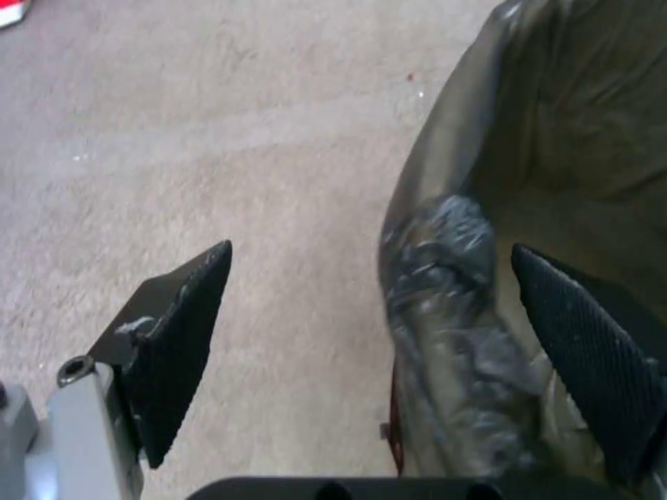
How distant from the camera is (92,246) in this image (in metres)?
0.366

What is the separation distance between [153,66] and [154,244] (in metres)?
0.216

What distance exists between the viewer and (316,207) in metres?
0.395

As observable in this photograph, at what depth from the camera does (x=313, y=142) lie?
1.395ft

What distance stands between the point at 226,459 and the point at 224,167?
24.3 centimetres

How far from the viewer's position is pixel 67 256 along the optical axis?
36.2 centimetres

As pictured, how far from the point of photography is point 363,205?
1.309ft

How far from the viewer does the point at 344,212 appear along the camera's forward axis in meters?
0.395

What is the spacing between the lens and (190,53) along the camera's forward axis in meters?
0.475

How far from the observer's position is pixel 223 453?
294mm

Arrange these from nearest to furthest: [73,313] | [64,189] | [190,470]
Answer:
[190,470]
[73,313]
[64,189]

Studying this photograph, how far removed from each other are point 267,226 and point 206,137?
5.03 inches

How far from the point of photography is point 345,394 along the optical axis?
313 millimetres

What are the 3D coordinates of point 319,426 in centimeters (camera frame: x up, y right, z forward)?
(-11.5, -1.2, 30.2)

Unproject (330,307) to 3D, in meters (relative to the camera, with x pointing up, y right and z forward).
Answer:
(-0.042, -0.003, 0.348)

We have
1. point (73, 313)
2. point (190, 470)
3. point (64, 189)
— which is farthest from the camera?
point (64, 189)

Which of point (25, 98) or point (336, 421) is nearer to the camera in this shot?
point (336, 421)

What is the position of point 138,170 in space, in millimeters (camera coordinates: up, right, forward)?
(74, -232, 403)

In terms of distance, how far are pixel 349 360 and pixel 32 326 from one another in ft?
1.032

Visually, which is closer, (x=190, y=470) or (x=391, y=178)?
(x=190, y=470)

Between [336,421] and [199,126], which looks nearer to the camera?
[336,421]

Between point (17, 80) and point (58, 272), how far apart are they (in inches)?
10.05

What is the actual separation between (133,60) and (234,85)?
15.0 centimetres
